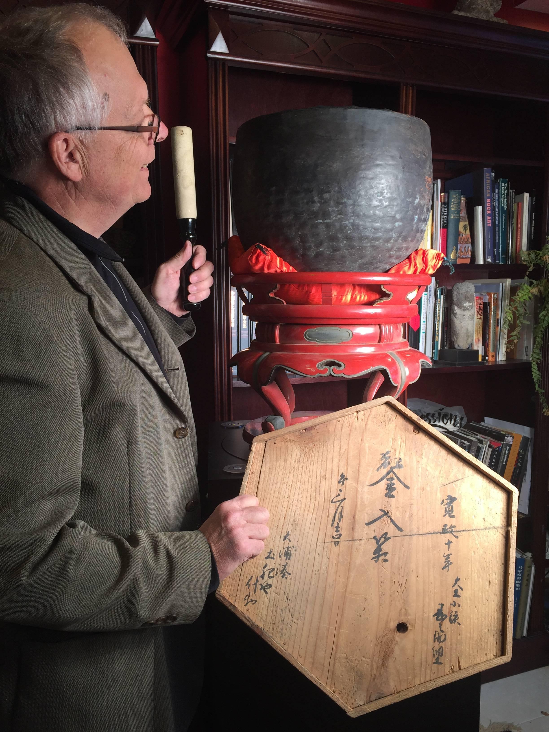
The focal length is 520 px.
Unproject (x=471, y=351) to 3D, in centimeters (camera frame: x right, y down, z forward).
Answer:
(76, -6, 203)

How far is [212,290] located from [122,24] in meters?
0.76

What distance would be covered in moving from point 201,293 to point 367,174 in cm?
49

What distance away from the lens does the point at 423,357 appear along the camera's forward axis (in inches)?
42.4

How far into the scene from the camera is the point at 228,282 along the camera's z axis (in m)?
1.67

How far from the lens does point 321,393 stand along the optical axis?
215cm

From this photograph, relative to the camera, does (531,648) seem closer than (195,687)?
No

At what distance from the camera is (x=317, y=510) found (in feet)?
2.49

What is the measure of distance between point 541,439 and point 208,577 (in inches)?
70.5

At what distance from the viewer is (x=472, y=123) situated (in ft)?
7.28

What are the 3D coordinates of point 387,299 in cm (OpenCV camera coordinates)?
(20, -12, 95)

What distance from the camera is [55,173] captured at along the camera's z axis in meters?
0.80

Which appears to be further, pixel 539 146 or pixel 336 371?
pixel 539 146

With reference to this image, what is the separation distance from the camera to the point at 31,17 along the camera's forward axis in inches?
30.8

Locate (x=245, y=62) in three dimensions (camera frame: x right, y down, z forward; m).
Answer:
(-0.09, -0.90, 1.55)

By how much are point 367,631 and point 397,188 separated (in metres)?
0.70

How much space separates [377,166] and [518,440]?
1.60 metres

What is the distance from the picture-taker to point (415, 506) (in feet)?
2.52

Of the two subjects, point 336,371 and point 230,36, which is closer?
point 336,371

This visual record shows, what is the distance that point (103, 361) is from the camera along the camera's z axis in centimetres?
75

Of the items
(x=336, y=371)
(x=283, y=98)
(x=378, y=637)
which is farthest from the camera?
(x=283, y=98)

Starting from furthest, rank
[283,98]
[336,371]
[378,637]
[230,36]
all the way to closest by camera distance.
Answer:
[283,98]
[230,36]
[336,371]
[378,637]

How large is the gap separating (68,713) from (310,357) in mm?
662
